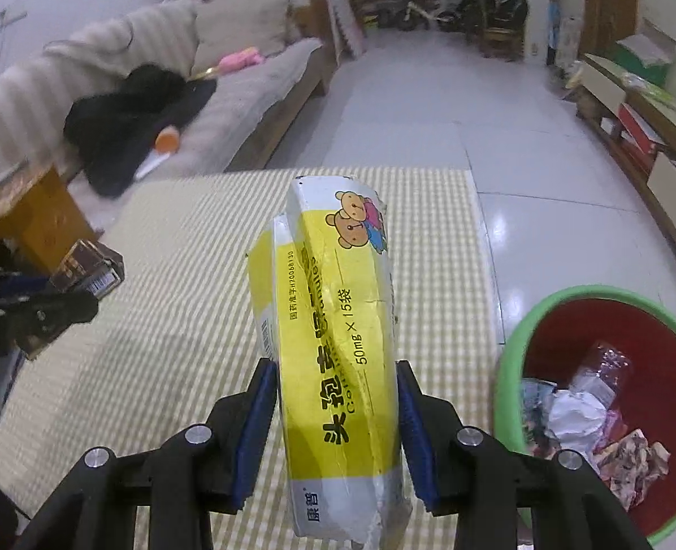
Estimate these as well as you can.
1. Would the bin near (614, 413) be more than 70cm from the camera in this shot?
no
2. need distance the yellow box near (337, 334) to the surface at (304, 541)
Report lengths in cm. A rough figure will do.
18cm
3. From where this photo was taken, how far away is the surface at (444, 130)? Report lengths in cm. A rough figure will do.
145cm
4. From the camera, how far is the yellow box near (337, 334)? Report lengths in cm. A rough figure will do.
10cm
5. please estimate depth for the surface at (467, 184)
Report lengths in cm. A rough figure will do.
42cm
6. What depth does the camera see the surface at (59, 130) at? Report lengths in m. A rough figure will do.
0.75m
